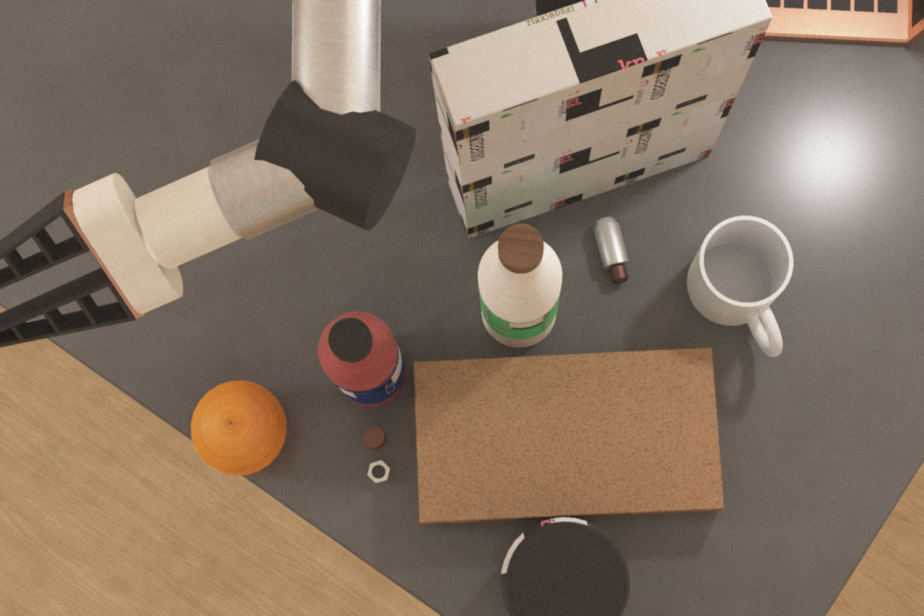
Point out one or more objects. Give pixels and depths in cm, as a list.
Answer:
- box (567, 436): 113.9 cm
- bottle (362, 358): 103.9 cm

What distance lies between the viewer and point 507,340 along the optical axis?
1.161 m

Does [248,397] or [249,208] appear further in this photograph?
[248,397]

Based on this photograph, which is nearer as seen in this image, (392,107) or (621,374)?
(621,374)

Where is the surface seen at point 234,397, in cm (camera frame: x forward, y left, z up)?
(112.4, 17.2, -6.8)

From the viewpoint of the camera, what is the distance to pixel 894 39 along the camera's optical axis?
47.73 inches

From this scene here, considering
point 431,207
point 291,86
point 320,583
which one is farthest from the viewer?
point 320,583

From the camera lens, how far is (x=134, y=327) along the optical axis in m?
1.200

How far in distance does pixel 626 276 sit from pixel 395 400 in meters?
0.209

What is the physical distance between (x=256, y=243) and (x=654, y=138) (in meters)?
0.337

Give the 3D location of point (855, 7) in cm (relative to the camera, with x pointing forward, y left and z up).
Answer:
(121.7, -32.2, 24.6)

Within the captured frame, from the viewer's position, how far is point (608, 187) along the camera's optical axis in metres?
1.199

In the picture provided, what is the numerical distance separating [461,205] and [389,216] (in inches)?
3.71

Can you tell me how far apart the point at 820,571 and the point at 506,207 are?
371mm

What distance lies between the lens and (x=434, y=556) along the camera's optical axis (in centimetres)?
115.9

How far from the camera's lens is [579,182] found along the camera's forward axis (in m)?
1.150

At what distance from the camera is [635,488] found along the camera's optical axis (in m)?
1.130

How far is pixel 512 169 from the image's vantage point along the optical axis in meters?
1.048
